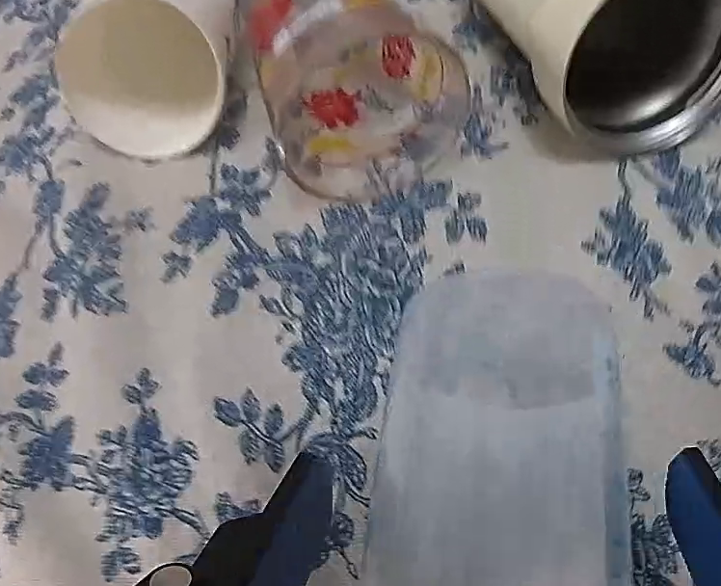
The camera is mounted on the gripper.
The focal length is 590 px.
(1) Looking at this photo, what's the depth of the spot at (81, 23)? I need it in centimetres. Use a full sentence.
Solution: The spot at (81, 23) sits 18.2 cm from the camera.
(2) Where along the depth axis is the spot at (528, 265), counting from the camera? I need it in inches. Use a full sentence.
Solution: The distance between the lens and the spot at (528, 265) is 7.4 in.
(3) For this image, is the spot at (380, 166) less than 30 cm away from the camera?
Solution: yes
